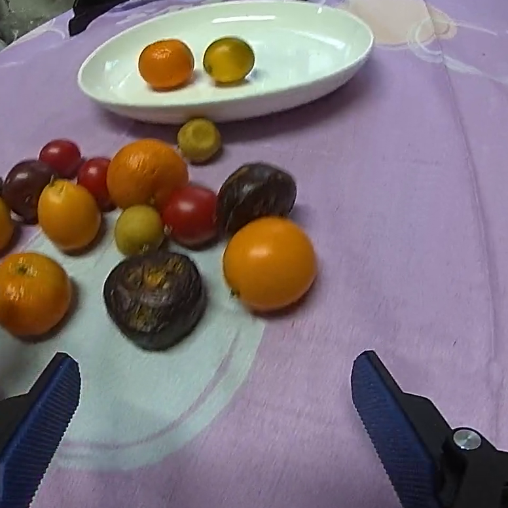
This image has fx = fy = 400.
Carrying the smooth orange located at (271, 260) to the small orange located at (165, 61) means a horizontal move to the left in the frame.
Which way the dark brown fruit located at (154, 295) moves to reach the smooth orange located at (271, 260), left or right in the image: right.
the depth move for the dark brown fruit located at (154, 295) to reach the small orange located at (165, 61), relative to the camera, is farther
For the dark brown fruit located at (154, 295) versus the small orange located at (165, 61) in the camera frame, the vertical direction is down.
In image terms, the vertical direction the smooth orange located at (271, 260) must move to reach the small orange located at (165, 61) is up.
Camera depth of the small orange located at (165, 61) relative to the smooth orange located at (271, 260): farther.
